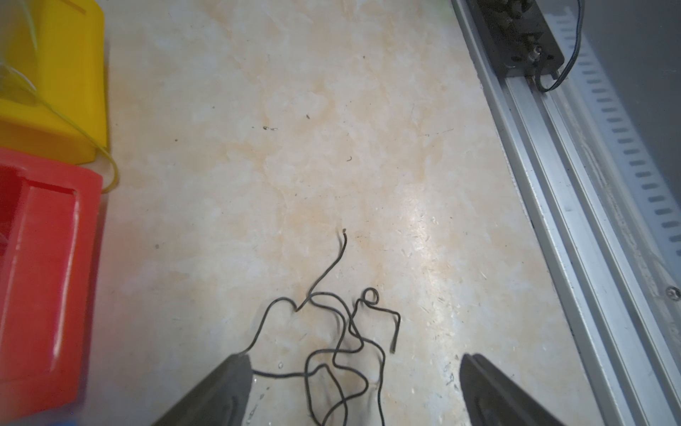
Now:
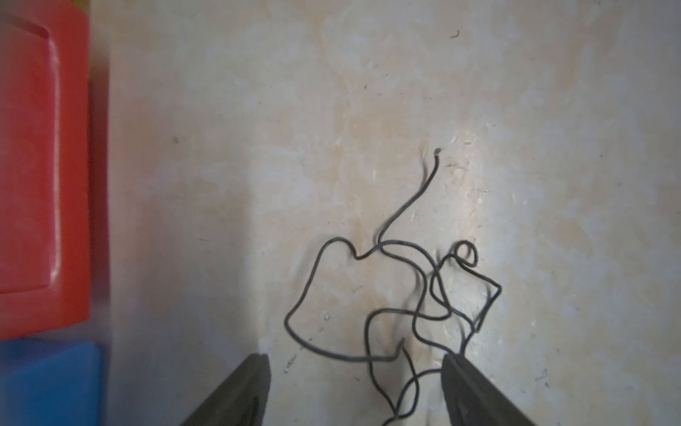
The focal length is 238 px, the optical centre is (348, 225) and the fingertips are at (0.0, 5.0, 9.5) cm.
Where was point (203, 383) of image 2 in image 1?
out of view
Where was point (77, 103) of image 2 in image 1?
[91, 232]
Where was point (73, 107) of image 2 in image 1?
[88, 235]
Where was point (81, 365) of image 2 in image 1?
out of view
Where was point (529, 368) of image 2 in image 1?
[440, 375]
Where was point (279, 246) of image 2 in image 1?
[239, 314]
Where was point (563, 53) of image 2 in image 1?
[414, 162]
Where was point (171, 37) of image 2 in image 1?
[157, 178]
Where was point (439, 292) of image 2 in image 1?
[352, 328]
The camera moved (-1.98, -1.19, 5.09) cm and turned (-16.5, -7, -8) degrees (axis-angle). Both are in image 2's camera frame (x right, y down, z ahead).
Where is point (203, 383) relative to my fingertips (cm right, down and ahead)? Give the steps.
Same point in image 1: out of view, so can't triangulate
Depth ≈ 11.7 cm
Right of the camera ≈ -7.2 cm
Down from the camera ≈ 7.3 cm
From the fingertips = (right, down, depth) − fingertips = (-7.2, 7.3, 11.7) − (0.0, 5.0, 9.5) = (-7.2, 2.3, 2.2) cm
Between the fingers? no
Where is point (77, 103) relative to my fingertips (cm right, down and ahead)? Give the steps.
Same point in image 1: (91, 232)
Lens distortion: small
Corrected for the turn = (91, 232) rotated by (16.5, 7, 8) degrees = (142, 133)
Shift in x = 142 − 77 = 65 px
Pixels from centre = 142 − 348 = -206 px
Depth = (focal length × move right − pixels from centre × move ahead) ÷ shift = (238 × (-1.98) − (-206) × 5.09) ÷ 65 = (-471.24 − (-1048.54)) ÷ 65 = 577.3 ÷ 65 = 8.9 cm
Right of the camera ≈ -10.1 cm
Down from the camera ≈ -4.3 cm
From the fingertips = (right, down, depth) − fingertips = (-10.1, -4.3, 8.9) − (0.0, 5.0, 9.5) = (-10.1, -9.3, -0.6) cm
Between the fingers? no
